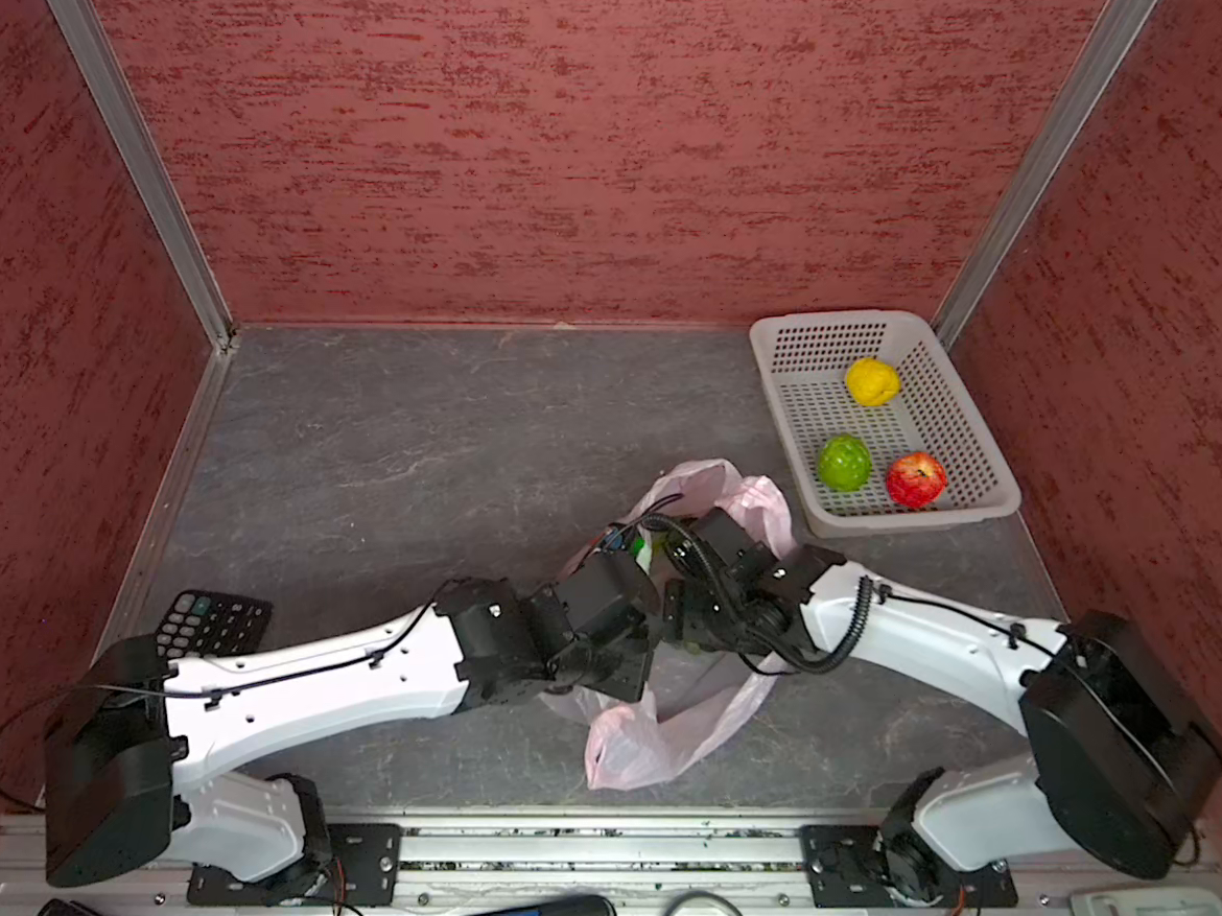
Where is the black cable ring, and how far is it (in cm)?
(700, 894), 73.2 cm
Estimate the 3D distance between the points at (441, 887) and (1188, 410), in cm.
91.6
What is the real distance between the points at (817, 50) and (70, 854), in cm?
102.3
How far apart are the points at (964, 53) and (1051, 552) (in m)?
0.659
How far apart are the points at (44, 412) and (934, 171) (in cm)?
116.2
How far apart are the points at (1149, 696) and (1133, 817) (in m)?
0.069
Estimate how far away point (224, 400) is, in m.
1.145
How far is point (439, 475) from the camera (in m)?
1.059
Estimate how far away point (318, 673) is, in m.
0.467
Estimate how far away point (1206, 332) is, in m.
0.782
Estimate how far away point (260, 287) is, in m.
1.220
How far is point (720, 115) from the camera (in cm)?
98.1
